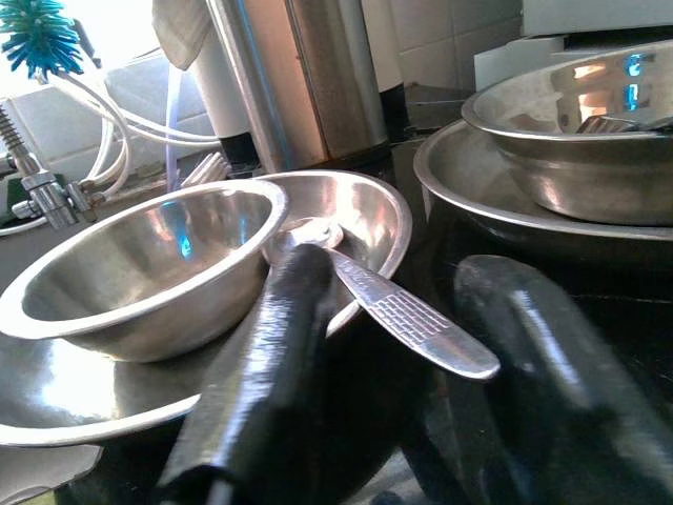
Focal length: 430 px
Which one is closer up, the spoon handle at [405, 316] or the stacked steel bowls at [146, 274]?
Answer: spoon handle
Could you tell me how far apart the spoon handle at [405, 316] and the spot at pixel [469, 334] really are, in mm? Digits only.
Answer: 17
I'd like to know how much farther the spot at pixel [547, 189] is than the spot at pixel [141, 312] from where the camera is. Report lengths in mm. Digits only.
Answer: 37
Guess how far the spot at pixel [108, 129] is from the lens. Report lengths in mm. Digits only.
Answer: 507
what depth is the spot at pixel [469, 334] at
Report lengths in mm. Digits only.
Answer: 87
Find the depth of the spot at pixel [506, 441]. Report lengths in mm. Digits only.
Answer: 74
